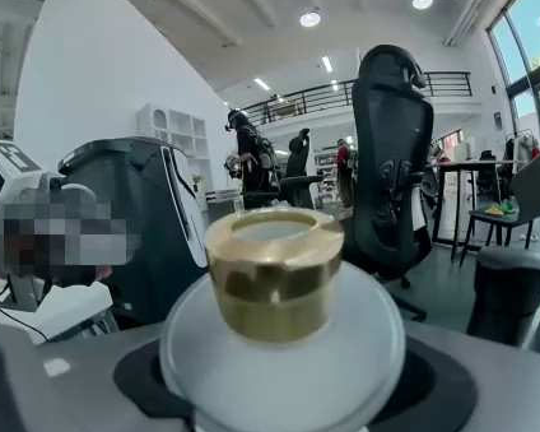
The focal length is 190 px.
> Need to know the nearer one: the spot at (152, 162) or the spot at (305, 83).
the spot at (152, 162)
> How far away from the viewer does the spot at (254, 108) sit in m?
~5.69 metres
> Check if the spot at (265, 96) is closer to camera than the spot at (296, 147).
no
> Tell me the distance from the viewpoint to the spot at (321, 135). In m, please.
~5.18 metres
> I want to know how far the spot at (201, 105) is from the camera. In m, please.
~2.73 metres
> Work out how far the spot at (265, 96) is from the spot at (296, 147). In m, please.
~5.14 metres
